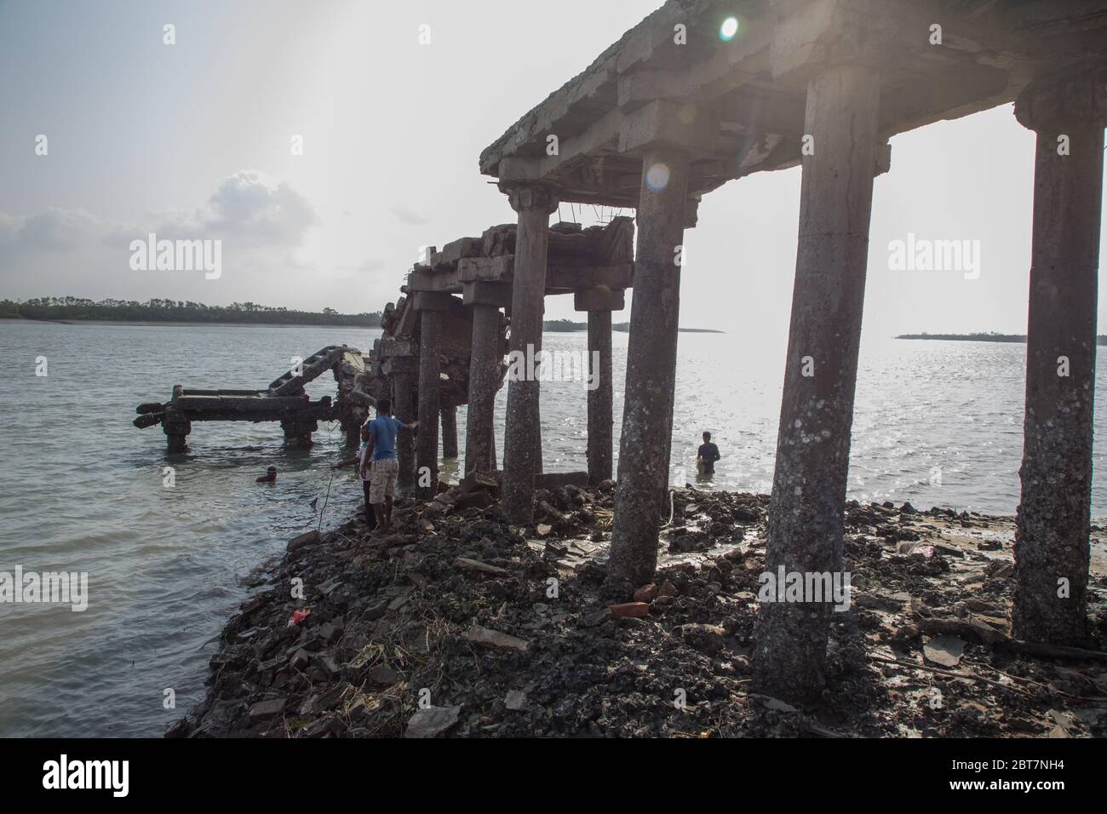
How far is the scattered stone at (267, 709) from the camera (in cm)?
695.3
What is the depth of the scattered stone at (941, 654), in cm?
648.0
